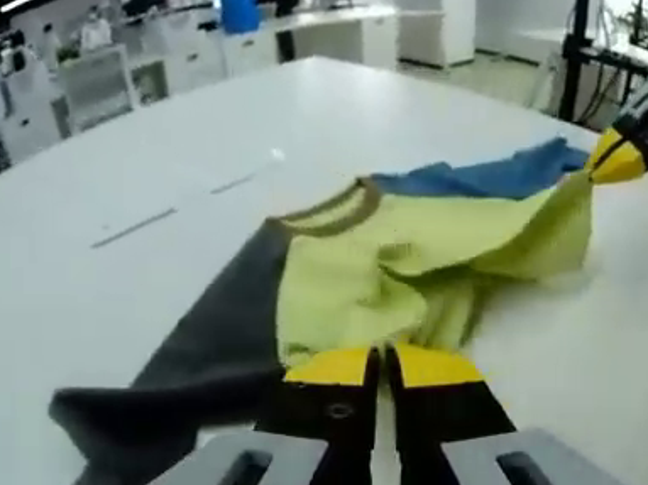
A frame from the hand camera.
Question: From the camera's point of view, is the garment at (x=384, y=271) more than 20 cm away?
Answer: yes

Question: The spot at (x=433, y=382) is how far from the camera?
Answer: 8.7 cm

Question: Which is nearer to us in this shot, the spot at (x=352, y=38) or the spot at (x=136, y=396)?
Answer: the spot at (x=136, y=396)

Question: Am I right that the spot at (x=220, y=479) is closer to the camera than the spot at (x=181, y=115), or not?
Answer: yes

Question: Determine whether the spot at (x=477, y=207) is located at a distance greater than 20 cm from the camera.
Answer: yes

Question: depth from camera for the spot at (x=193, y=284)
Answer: 31.8 cm

